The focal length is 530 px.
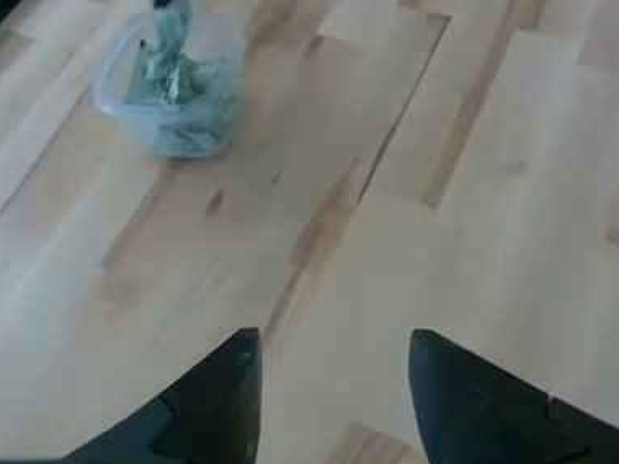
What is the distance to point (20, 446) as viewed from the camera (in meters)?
0.269

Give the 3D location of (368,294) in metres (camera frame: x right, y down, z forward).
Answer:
(0.032, 0.035, 0.289)

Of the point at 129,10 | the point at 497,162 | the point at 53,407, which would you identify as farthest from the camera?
the point at 129,10

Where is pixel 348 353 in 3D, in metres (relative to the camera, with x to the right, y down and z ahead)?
(0.020, 0.064, 0.274)

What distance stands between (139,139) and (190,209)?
7.4 centimetres

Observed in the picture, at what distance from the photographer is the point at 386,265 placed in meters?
0.296

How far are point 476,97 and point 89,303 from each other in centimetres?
27.2

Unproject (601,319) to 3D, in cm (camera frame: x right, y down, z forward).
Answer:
(14.6, 4.4, 26.7)

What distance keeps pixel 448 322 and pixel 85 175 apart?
0.831ft

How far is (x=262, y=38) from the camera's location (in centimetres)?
39.8

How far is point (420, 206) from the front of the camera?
31.2 centimetres

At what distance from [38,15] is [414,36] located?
0.316m

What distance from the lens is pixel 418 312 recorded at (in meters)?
0.280

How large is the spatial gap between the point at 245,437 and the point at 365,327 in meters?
0.201

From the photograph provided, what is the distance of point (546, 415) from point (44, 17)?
1.642ft

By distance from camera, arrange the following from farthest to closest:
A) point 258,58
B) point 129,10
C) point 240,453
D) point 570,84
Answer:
point 129,10 → point 258,58 → point 570,84 → point 240,453

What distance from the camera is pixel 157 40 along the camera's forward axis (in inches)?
13.43

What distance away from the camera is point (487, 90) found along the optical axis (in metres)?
0.347

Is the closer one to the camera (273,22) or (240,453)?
(240,453)

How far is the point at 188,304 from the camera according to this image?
0.299 metres

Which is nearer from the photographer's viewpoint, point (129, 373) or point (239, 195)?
point (129, 373)

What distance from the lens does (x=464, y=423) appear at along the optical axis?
3.10 inches

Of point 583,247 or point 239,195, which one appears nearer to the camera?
point 583,247
